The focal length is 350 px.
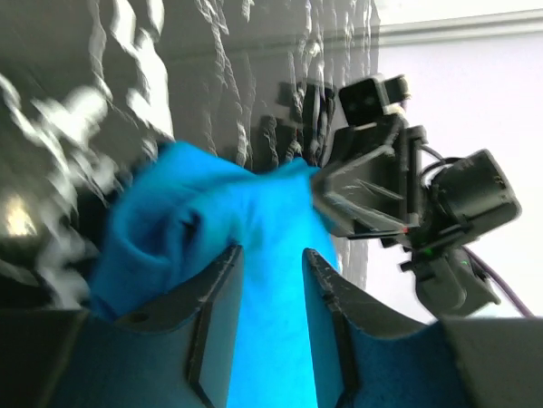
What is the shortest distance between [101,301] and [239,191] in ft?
0.213

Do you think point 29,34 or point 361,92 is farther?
point 361,92

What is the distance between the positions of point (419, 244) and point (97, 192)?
1.045ft

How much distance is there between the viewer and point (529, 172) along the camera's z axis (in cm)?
60.0

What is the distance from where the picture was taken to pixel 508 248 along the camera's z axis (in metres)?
0.629

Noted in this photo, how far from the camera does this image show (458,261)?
33.8 centimetres

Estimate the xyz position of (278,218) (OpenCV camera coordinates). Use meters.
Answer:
(0.003, 0.007, 0.169)

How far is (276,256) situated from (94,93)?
4.01 inches

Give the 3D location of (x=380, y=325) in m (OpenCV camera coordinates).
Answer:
(0.023, 0.025, 0.072)

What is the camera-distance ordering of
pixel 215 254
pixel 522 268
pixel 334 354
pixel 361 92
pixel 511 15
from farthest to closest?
pixel 522 268 > pixel 511 15 > pixel 361 92 > pixel 215 254 > pixel 334 354

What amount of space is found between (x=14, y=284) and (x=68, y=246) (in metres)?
0.015

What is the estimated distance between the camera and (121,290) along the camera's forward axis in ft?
0.328

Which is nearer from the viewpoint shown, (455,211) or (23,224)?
(23,224)

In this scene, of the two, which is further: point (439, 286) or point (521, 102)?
point (521, 102)

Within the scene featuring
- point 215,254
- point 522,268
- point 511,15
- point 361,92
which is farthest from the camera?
point 522,268

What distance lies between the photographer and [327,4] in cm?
29.7

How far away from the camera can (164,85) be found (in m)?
0.120

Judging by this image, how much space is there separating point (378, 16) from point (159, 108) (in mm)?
570

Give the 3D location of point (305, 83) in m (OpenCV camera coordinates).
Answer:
(0.025, -0.088, 0.259)

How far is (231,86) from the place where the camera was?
6.35 inches

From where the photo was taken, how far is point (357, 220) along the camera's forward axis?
0.261 m

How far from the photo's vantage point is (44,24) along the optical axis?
82mm

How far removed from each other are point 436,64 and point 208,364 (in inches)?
26.79
